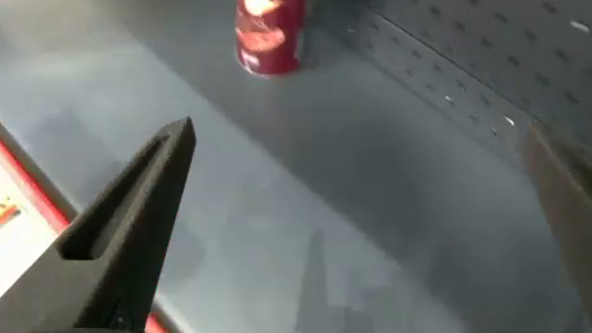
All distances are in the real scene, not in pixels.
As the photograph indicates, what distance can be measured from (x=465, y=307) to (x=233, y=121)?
25.2 centimetres

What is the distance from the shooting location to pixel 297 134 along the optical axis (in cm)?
39.4

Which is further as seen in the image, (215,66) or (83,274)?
(215,66)

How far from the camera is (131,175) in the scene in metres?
0.10

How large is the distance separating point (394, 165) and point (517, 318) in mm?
157

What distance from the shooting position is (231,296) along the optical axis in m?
0.32

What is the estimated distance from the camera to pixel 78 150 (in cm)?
36.7

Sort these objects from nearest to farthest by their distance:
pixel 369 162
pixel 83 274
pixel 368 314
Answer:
pixel 83 274 < pixel 368 314 < pixel 369 162

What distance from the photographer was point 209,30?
458mm

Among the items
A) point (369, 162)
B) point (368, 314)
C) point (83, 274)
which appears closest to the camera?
point (83, 274)

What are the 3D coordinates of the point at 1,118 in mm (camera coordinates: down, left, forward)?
(-41, 248, 376)

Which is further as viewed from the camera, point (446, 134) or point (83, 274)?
point (446, 134)

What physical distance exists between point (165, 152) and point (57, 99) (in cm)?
34.5

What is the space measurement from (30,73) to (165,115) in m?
0.13

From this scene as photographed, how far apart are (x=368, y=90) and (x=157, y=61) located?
21.4cm

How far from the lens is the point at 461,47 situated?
0.36 m

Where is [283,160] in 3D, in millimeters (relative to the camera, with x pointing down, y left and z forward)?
(-6, 11, 378)

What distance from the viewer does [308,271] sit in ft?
1.07

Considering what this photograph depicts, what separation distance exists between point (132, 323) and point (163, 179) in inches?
1.22

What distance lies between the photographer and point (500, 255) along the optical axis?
1.119ft

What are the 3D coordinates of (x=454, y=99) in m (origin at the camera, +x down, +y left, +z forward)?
(-0.066, -0.155, 0.401)

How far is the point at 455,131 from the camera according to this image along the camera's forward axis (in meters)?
0.41

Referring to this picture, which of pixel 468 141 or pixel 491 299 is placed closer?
pixel 491 299
